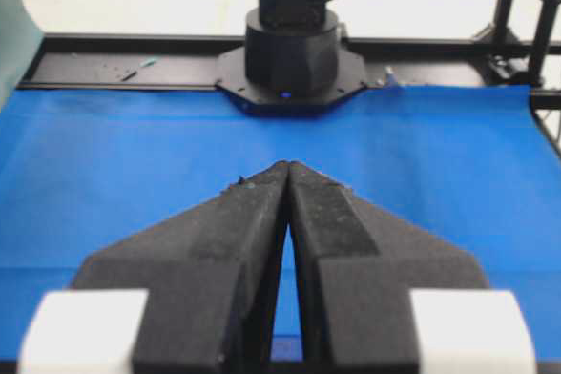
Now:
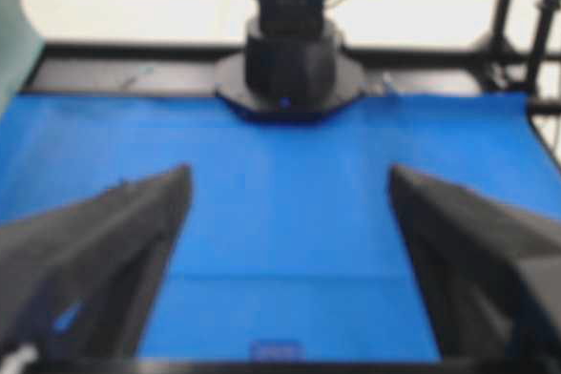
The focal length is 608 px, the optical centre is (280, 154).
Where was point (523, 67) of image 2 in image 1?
[526, 59]
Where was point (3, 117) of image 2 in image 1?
[3, 112]
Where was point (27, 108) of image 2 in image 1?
[26, 103]
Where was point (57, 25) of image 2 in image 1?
[58, 18]
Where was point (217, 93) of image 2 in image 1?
[217, 85]
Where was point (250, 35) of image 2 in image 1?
[250, 28]
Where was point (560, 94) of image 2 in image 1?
out of view
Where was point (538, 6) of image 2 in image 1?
out of view
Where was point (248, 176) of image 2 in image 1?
[249, 170]
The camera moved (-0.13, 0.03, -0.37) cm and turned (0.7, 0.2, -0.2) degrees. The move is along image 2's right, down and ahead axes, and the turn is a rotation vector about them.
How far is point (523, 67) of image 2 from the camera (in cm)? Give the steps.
Same point in image 1: (526, 59)
Lens distortion: small
With the camera's turn undone = (526, 59) rotated by (-0.7, -0.2, 0.2) degrees = (523, 68)
Shift in y = 68 - 67 = 1 px, too small to triangulate
Estimated depth ~ 92.0 cm
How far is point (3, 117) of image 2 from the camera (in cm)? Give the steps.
Same point in image 1: (3, 112)
Lens distortion: small
With the camera's turn undone = (3, 112) rotated by (-0.7, -0.2, 0.2) degrees = (1, 118)
Shift in x = 1 - 3 = -2 px, too small to triangulate
Estimated depth ~ 75.3 cm
